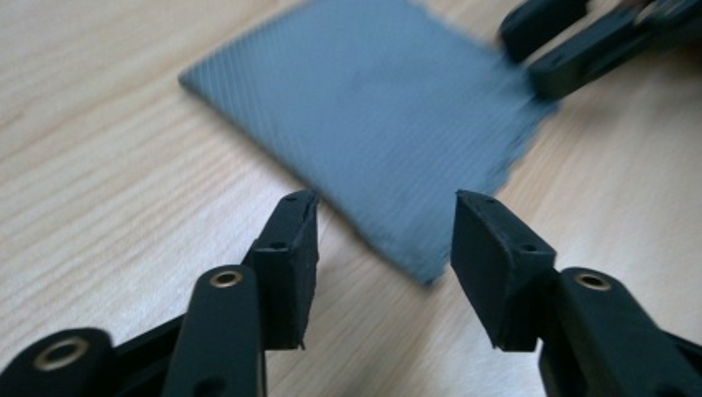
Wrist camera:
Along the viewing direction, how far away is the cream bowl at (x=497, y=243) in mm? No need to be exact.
No cream bowl in this image.
